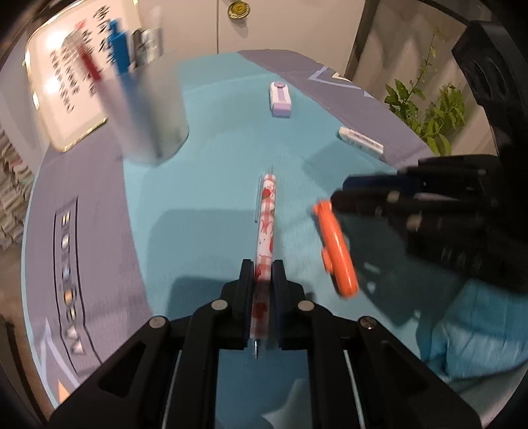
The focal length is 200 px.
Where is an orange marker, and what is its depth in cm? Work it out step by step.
Position in the image: (336, 246)
Opposite edges: (321, 253), (347, 245)
Apparent span = sqrt((347 - 321)^2 + (253 - 245)^2) = 27 px
Physical span ≈ 1.8 cm
Distance from the camera = focal length * physical span / apparent span = 200 * 1.8 / 27 = 13.3 cm
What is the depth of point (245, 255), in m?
0.13
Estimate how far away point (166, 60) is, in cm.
10.5
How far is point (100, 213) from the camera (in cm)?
13.5
